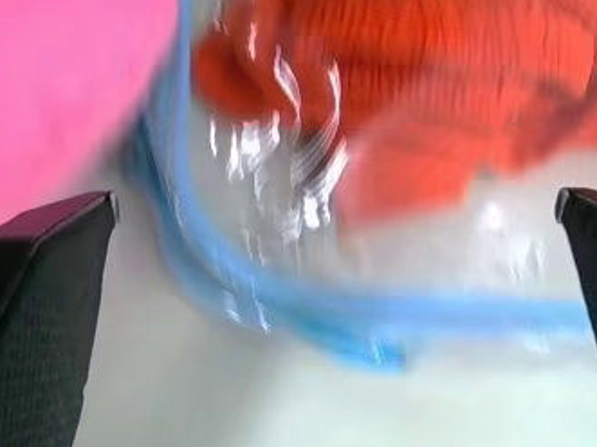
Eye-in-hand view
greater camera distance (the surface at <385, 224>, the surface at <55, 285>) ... The surface at <385, 224>.
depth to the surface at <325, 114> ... 20 cm.
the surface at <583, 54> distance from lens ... 21 cm.
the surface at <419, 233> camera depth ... 21 cm.
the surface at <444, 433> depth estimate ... 21 cm.
